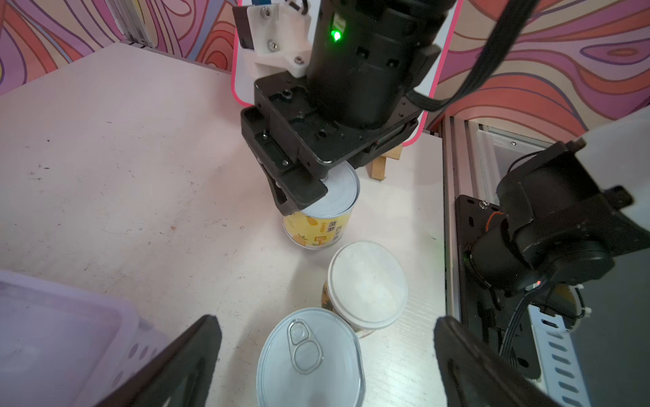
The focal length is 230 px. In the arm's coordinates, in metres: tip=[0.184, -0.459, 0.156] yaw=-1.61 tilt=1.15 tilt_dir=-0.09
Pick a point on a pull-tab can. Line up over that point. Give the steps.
Pull-tab can: at (309, 363)
Going straight down, the gripper lands at: (313, 355)
Gap right in the picture ≈ -0.003 m
Gap up in the picture ≈ -0.004 m
Picture right, in the arm's axes = (cos(yaw), sin(yaw)) = (cos(-1.61), sin(-1.61)) = (-0.039, -0.999)
Picture up, in the arm's axes = (-sin(yaw), cos(yaw)) = (0.999, -0.039)
Move = gap right × picture right + gap up × picture up = -0.003 × (-0.039, -0.999) + (-0.004) × (0.999, -0.039) = (-0.004, 0.003) m
Goal = tip + move = (0.184, -0.459) + (-0.004, 0.003) = (0.180, -0.456) m
Distance to move = √((-0.004)² + 0.003²) = 0.005 m
Lined up before the move (within 0.02 m)? 0.005 < 0.02, so yes
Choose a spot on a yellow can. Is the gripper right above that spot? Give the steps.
Yellow can: at (319, 229)
Going straight down, the gripper lands at: (313, 355)
Gap right in the picture ≈ 0.002 m
Gap up in the picture ≈ 0.089 m
Picture right, in the arm's axes = (cos(yaw), sin(yaw)) = (cos(-1.61), sin(-1.61)) = (-0.039, -0.999)
Picture up, in the arm's axes = (-sin(yaw), cos(yaw)) = (0.999, -0.039)
Move = gap right × picture right + gap up × picture up = 0.002 × (-0.039, -0.999) + 0.089 × (0.999, -0.039) = (0.089, -0.005) m
Goal = tip + move = (0.184, -0.459) + (0.089, -0.005) = (0.273, -0.464) m
Distance to move = √(0.089² + (-0.005)²) = 0.089 m
Lined up (within 0.02 m)? 0.089 ≥ 0.02, so no
